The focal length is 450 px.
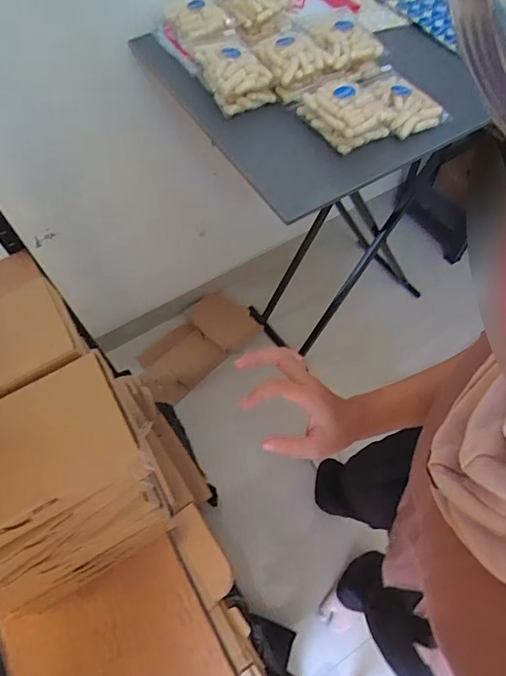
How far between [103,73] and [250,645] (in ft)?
3.97

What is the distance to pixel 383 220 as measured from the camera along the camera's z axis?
114.2 centimetres

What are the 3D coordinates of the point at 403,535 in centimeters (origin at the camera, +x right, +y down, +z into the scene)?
(15.3, 20.1, 45.7)

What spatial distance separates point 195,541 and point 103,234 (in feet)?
2.62

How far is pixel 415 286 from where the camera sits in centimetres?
164.6

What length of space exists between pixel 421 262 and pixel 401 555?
4.451 feet

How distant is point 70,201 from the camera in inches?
41.54

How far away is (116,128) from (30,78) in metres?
0.24

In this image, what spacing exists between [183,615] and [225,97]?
0.70 m

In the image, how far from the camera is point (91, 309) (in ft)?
4.30

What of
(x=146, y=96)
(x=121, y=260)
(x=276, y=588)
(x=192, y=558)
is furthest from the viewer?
(x=276, y=588)

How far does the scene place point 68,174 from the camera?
3.274 ft

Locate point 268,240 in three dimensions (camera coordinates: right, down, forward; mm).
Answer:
(51, -319, 1467)

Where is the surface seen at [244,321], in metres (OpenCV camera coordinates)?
(-0.030, -0.059, 1.578)

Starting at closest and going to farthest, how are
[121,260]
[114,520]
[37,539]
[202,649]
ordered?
[37,539], [114,520], [202,649], [121,260]

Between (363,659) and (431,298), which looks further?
(431,298)

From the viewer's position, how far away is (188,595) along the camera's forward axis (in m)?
0.56

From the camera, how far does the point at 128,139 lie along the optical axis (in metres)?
1.01

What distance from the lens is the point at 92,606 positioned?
564 millimetres

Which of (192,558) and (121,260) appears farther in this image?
(121,260)

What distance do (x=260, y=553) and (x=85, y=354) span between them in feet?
7.24

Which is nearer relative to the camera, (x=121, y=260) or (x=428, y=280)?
(x=121, y=260)

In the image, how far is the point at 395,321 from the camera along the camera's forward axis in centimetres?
165.6
